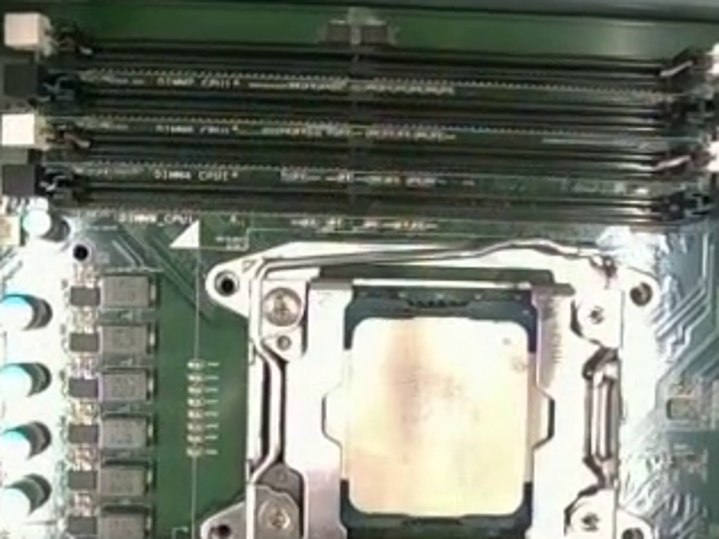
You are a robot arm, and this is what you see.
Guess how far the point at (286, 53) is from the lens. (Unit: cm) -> 20.3
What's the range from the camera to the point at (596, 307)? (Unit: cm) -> 20.5
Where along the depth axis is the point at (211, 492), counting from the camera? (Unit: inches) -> 7.9
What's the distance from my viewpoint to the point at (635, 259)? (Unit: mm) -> 211
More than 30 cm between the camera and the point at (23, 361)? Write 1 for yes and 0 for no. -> 0
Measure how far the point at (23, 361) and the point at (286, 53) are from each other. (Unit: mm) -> 89
